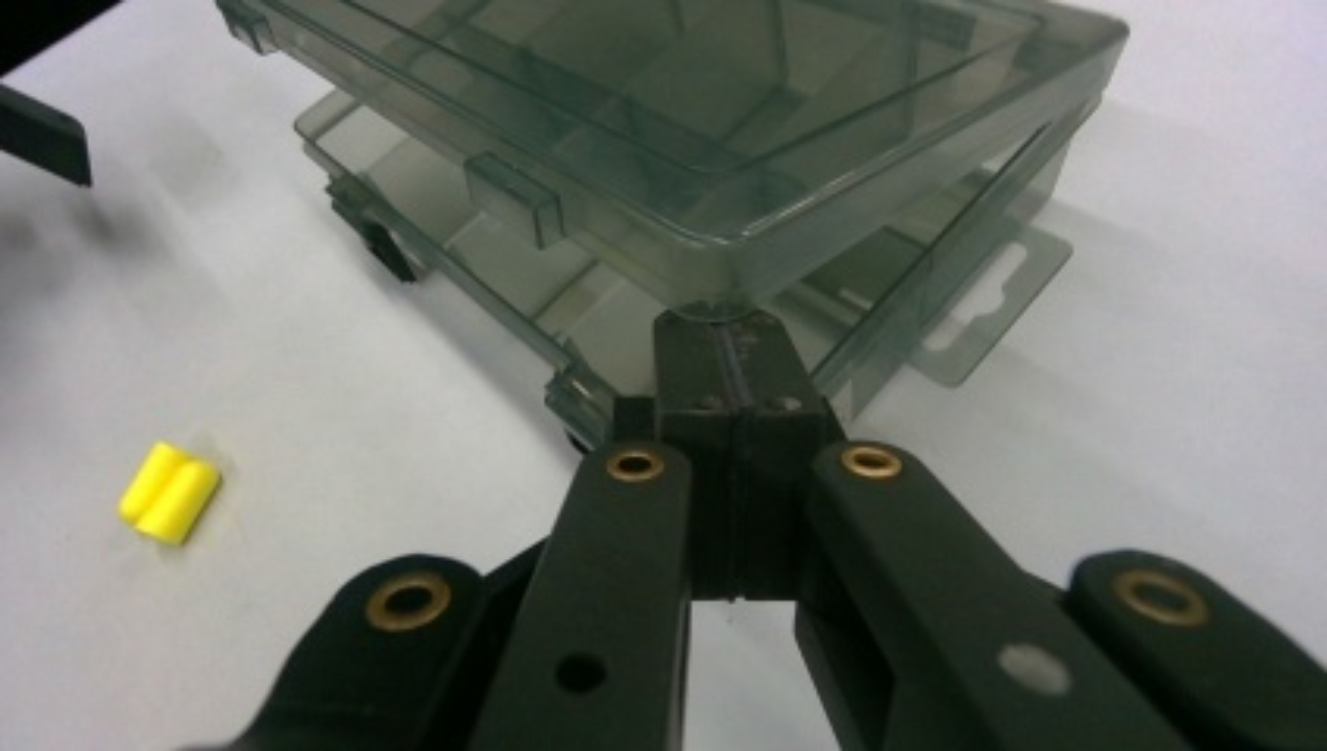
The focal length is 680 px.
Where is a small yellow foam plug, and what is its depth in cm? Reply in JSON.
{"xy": [173, 486], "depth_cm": 19.7}
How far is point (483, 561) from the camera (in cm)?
17.1
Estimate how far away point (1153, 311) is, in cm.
16.2
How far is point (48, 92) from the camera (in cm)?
38.6
